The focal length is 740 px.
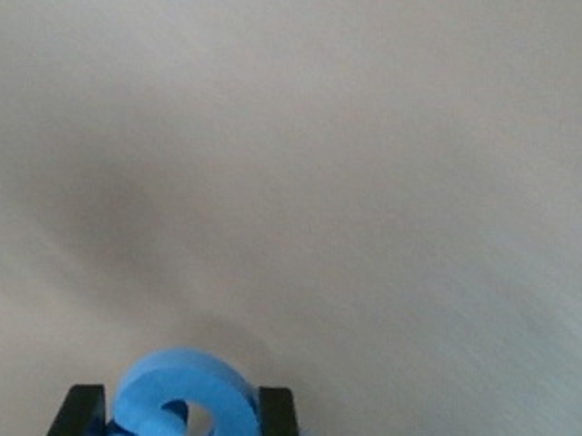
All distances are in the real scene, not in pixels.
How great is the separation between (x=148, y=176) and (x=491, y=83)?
0.315ft

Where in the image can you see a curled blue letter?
[192, 425]

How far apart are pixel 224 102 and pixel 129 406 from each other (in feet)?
0.28

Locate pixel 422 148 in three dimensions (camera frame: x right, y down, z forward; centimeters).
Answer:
(3.5, -1.9, 20.5)

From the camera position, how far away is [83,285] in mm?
204

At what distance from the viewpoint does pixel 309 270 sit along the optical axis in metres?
0.21

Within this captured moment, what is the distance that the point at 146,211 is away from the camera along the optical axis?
201 millimetres

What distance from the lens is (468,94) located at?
20.3 cm

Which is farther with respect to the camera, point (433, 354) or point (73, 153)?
point (433, 354)

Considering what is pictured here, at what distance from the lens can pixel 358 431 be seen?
22.1 centimetres

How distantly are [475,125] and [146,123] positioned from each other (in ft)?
0.29

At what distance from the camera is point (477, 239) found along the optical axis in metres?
0.21

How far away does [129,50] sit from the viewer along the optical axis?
0.19 meters

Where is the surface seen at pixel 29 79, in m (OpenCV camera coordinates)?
(-0.070, -0.037, 0.191)

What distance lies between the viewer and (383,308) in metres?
0.21

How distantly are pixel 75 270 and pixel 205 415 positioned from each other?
54 mm
